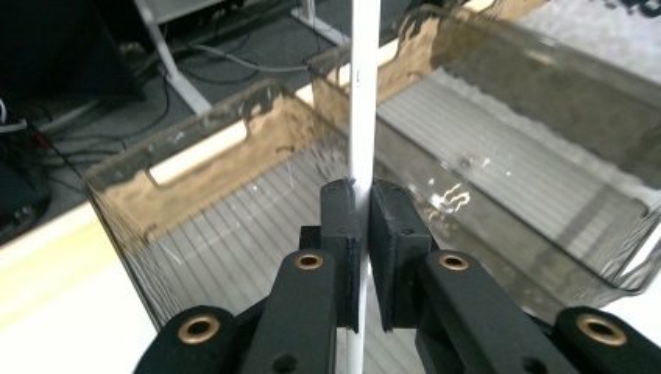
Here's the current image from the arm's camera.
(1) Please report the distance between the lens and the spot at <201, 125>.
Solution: 26 cm
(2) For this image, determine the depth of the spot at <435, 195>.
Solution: 23 cm
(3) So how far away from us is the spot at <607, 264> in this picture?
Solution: 25 cm
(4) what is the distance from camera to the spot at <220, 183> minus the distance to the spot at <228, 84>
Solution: -119 cm
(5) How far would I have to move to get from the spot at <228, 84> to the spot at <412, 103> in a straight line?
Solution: 130 cm
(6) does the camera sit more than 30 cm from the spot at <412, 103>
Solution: yes
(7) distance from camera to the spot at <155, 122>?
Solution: 137 cm
